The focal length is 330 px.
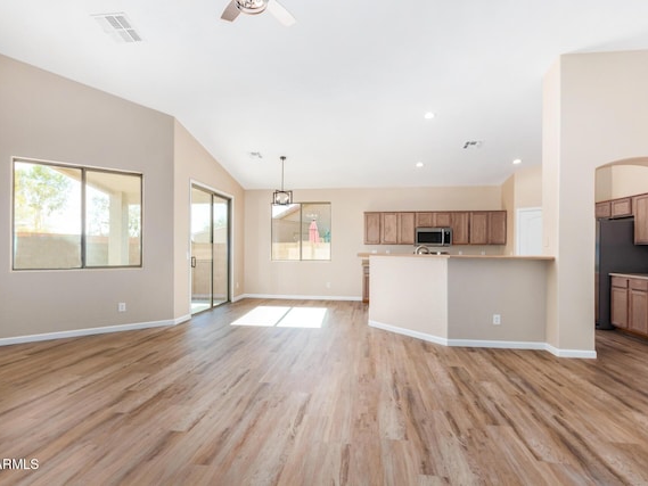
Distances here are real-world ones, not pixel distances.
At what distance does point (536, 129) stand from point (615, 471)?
195 inches

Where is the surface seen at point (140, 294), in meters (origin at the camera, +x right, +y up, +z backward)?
(-2.75, -0.77, -4.92)

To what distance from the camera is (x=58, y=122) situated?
4.31 metres

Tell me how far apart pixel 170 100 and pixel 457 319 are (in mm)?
4908

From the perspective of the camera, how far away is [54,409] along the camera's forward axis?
243 cm

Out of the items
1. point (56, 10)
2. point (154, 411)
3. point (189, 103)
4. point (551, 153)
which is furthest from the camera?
point (189, 103)

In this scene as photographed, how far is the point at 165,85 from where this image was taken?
4310 millimetres

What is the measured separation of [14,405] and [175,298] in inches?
108

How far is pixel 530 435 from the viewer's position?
2.12 meters

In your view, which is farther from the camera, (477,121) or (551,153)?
(477,121)

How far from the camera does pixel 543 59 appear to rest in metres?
3.73

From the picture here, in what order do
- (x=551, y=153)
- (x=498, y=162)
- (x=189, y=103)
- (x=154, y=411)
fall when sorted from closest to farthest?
(x=154, y=411)
(x=551, y=153)
(x=189, y=103)
(x=498, y=162)

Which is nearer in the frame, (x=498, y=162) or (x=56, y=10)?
(x=56, y=10)

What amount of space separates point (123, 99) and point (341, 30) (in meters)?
3.36

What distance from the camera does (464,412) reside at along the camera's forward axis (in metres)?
2.41

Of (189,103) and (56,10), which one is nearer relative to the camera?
(56,10)

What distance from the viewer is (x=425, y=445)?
2002 mm

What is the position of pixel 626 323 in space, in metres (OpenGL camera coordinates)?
(4.19, -1.12, -4.57)

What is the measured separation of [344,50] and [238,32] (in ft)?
3.67

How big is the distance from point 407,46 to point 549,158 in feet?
7.11

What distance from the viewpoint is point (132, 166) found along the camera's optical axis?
486 centimetres

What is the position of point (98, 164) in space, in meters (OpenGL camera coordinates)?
(-3.17, 1.10, -4.62)

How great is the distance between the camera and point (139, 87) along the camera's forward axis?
4.37 meters
